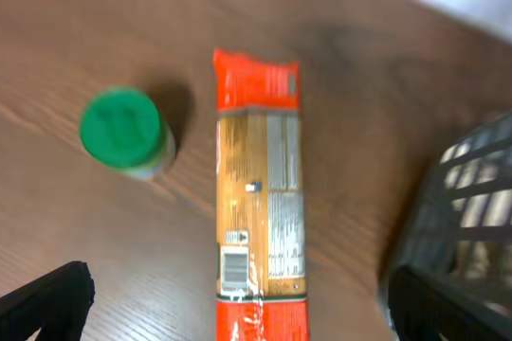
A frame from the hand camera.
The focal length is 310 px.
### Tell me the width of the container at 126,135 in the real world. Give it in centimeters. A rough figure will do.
6 cm

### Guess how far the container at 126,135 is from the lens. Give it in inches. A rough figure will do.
10 in

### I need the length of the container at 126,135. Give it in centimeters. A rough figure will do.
9 cm

